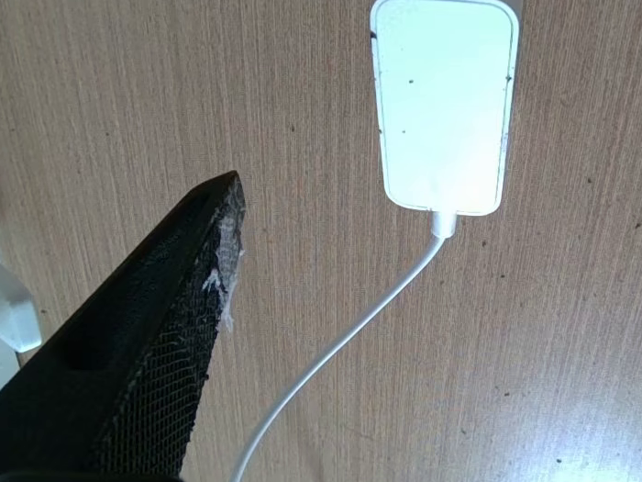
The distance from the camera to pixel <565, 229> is 7.2 in.
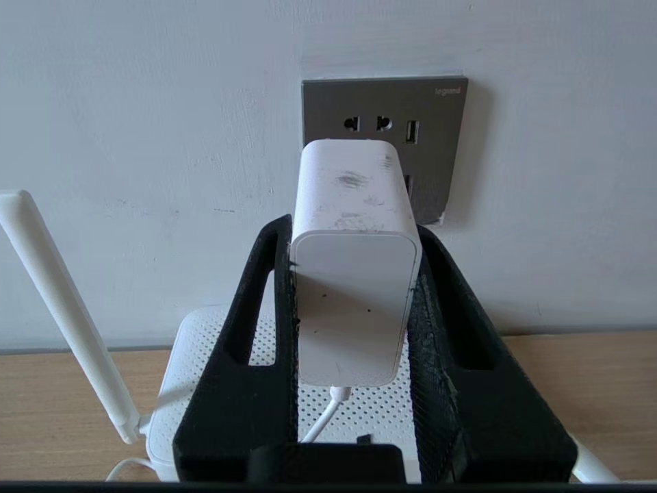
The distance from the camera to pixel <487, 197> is 11.4 in.
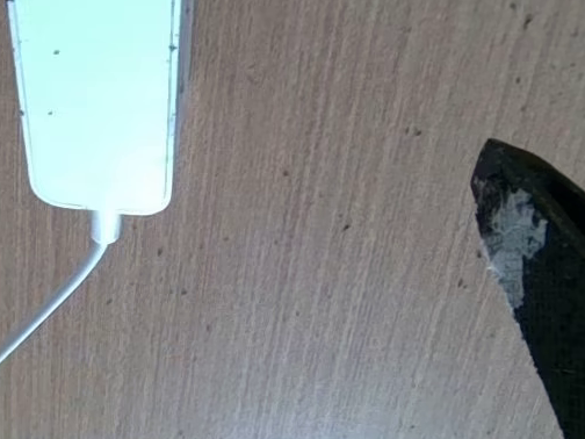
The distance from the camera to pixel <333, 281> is 8.3 in.
